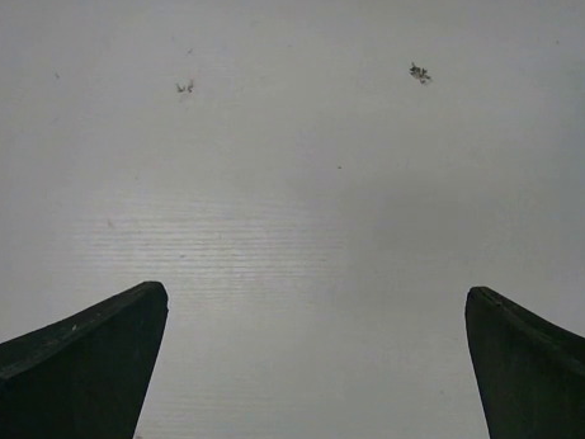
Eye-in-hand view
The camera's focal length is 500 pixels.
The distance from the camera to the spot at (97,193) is 0.382 meters.
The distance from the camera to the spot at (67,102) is 0.410 meters.
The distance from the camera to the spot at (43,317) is 0.349 meters.
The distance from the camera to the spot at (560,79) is 0.428 meters.
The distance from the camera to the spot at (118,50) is 0.429 meters.
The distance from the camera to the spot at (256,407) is 0.328 meters.
